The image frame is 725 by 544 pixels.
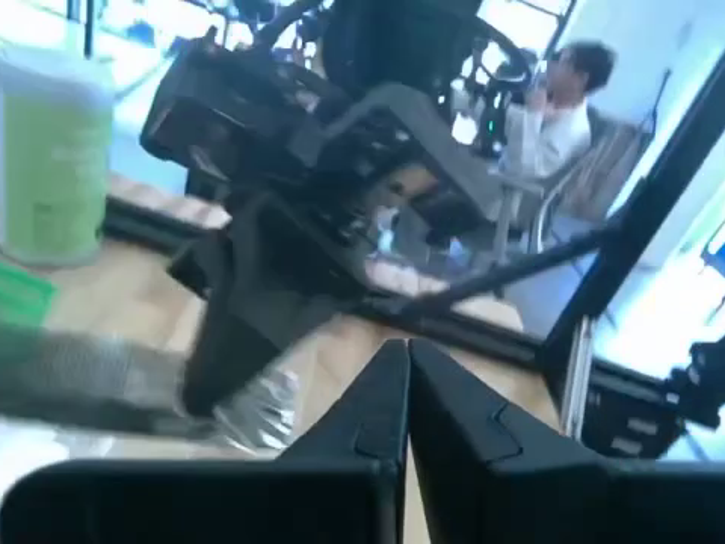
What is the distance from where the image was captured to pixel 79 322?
1.610ft

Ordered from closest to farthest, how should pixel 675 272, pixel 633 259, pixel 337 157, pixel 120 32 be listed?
pixel 337 157 → pixel 633 259 → pixel 120 32 → pixel 675 272

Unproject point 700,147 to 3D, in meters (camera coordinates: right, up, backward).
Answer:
(0.372, 0.138, -0.531)

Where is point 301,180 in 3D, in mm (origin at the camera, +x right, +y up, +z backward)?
(-24, 36, -192)

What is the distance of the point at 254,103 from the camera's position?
7.65 inches

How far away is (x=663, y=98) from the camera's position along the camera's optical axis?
12.188 feet

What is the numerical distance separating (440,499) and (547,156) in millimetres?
2122

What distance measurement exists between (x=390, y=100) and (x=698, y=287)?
447.6cm

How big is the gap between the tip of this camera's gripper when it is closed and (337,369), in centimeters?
46.0

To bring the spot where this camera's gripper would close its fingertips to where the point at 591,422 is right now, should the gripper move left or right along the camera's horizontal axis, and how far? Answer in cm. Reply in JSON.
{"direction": "right", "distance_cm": 32.4}

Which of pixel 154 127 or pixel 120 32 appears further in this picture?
pixel 120 32

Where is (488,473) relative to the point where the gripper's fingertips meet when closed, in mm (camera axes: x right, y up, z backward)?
(3, -3, 53)

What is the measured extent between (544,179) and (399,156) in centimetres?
205.7

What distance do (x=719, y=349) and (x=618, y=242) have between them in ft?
0.84

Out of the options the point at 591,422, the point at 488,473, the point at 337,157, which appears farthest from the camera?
the point at 591,422

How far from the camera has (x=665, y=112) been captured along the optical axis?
3.74 m

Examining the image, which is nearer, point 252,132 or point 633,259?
point 252,132

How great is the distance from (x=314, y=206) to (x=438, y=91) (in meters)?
0.08

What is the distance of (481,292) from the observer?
63.7 cm

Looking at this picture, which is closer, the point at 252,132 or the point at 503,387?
the point at 252,132

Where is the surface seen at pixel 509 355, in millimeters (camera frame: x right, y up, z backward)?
(207, -118, -683)

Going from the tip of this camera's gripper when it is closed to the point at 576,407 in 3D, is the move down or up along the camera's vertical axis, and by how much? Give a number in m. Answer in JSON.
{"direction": "down", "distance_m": 0.150}

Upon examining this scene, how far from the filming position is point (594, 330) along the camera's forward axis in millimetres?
643

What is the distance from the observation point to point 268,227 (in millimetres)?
181

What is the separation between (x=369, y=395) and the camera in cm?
7.6

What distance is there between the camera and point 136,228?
648 millimetres

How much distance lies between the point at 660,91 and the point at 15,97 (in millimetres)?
4340
